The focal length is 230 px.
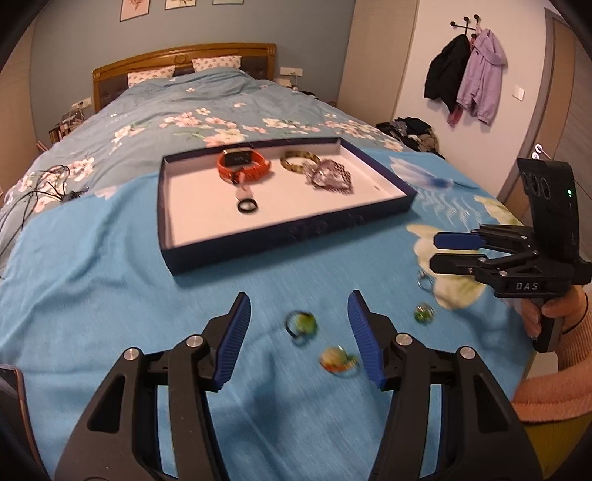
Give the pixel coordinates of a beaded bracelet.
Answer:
(331, 178)

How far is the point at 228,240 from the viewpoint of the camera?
6.85 inches

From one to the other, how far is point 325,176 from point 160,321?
0.256m

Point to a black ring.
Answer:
(247,205)

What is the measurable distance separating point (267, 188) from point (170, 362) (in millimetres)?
239

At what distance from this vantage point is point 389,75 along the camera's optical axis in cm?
160.3

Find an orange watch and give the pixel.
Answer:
[242, 165]

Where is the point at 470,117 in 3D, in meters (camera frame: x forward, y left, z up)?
(1.096, -1.222, 0.860)

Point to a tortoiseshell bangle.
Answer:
[294,163]

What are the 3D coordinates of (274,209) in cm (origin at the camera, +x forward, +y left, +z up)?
(24.9, 2.6, 3.2)

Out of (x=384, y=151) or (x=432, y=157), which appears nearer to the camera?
(x=384, y=151)

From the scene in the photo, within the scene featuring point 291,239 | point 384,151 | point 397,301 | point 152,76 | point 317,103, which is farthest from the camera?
point 152,76

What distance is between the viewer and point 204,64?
138.4 cm

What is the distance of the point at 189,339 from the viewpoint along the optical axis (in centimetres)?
7.4

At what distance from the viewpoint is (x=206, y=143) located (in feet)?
1.571

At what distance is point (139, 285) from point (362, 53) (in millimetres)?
2676

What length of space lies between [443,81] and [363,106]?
3.551ft

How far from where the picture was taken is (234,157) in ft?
0.981

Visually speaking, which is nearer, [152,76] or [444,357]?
[444,357]

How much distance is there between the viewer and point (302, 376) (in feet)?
0.424

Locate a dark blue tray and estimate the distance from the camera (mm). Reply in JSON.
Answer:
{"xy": [296, 237], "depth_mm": 210}

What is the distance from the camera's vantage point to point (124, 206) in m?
0.217
